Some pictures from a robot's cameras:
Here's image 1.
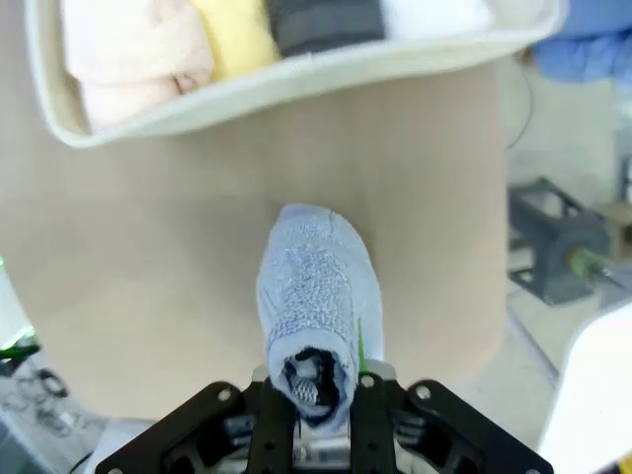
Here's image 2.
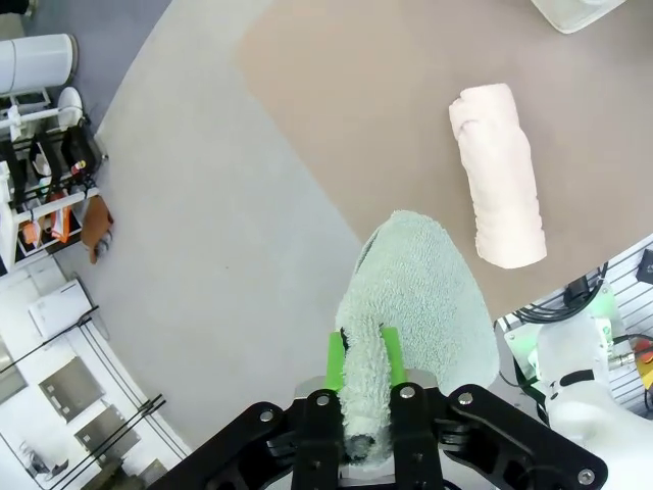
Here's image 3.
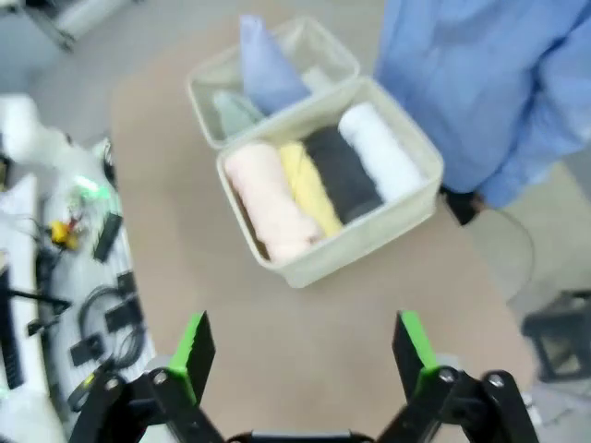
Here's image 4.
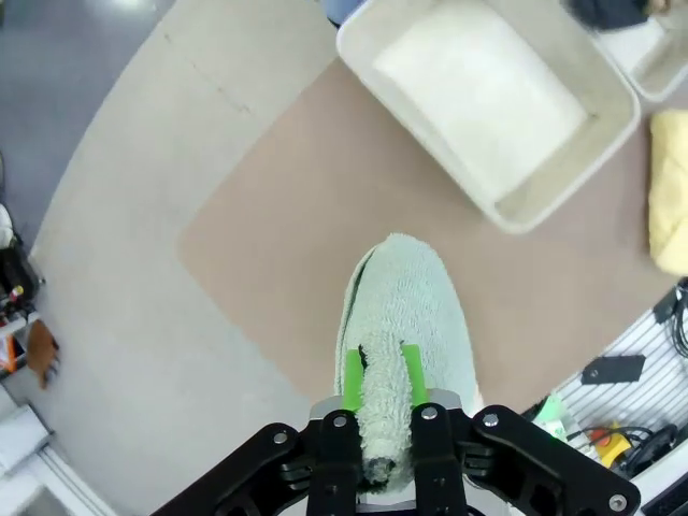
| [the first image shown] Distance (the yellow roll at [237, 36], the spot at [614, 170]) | 172.4 centimetres |
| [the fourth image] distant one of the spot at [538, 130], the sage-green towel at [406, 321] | the spot at [538, 130] |
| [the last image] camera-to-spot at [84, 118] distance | 156.9 centimetres |
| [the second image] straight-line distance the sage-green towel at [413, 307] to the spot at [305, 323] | 176.5 centimetres |
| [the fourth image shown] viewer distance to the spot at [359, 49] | 41.2 centimetres |
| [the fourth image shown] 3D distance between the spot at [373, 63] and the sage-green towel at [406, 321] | 42.1 centimetres |
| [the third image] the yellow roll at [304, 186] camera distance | 51.9 centimetres |
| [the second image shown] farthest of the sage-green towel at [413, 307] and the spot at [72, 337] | the spot at [72, 337] |
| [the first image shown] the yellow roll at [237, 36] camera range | 19.1 centimetres |
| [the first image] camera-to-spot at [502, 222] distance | 31.8 centimetres |
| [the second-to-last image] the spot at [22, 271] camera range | 84.8 centimetres |
